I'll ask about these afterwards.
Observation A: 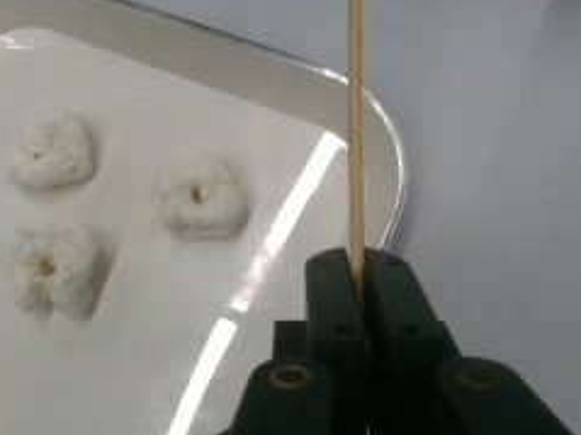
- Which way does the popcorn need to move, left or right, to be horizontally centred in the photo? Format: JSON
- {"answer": "right"}
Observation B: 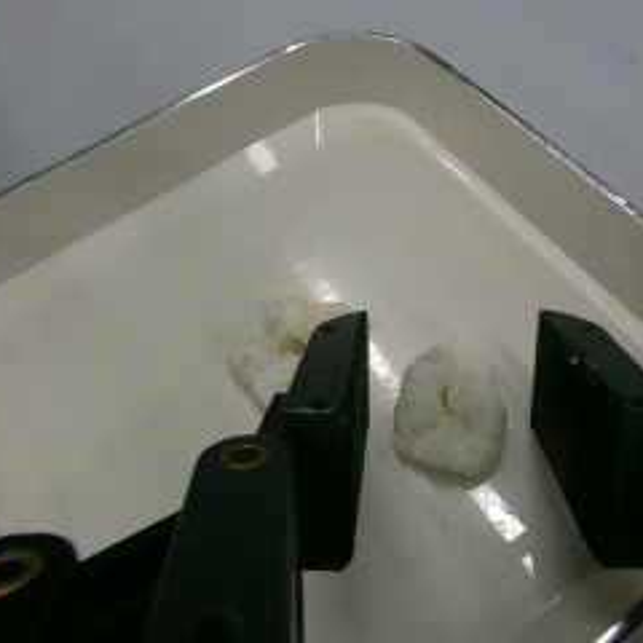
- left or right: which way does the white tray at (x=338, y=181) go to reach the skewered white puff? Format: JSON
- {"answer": "right"}
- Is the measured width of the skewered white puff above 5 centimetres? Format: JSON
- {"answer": false}
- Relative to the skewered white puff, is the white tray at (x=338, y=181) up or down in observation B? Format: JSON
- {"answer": "up"}
